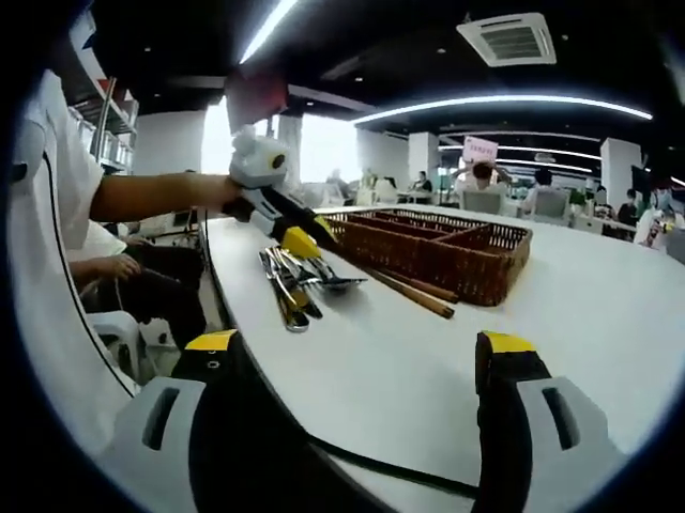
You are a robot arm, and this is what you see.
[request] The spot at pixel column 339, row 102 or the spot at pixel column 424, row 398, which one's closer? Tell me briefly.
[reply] Pretty sure it's the spot at pixel column 424, row 398.
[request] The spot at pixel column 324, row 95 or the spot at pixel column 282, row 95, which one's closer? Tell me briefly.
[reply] Pretty sure it's the spot at pixel column 282, row 95.
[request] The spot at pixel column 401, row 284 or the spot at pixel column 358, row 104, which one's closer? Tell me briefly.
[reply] Pretty sure it's the spot at pixel column 401, row 284.
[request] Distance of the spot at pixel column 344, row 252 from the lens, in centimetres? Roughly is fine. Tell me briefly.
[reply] Estimated at 36 cm.
